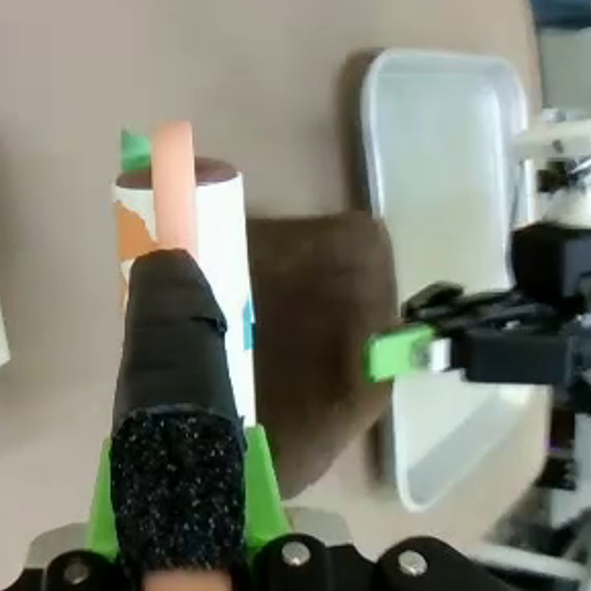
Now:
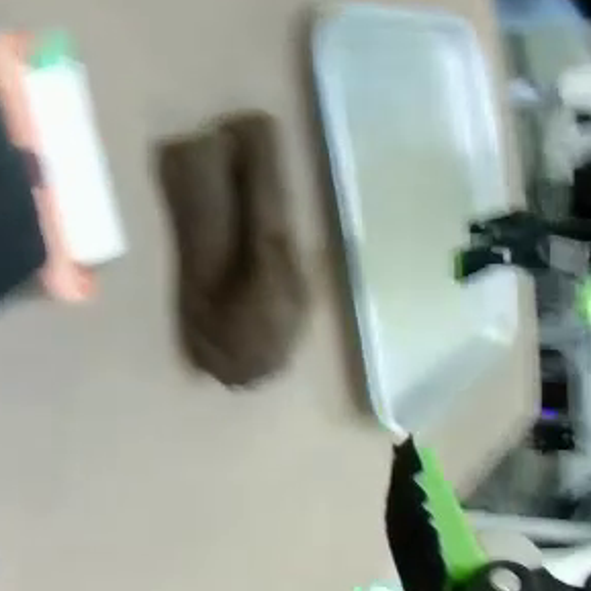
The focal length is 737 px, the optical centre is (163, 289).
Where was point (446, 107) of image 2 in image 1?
[483, 156]
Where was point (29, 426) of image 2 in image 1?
[30, 516]
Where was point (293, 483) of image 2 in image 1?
hidden
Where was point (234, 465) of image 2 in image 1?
hidden
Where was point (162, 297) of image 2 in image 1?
hidden
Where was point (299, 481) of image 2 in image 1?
hidden
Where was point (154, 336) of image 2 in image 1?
hidden
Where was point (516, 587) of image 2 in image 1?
on the gripper
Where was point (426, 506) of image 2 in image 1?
on the gripper
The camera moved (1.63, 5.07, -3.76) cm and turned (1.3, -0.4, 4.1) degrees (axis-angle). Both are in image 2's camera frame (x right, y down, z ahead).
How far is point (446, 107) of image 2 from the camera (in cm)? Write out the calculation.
In image 1: (483, 156)
Lens distortion: too large to triangulate
Estimated depth ≈ 71.5 cm
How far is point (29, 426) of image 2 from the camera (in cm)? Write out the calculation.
In image 1: (30, 516)
Lens distortion: too large to triangulate
Estimated depth ≈ 38.1 cm
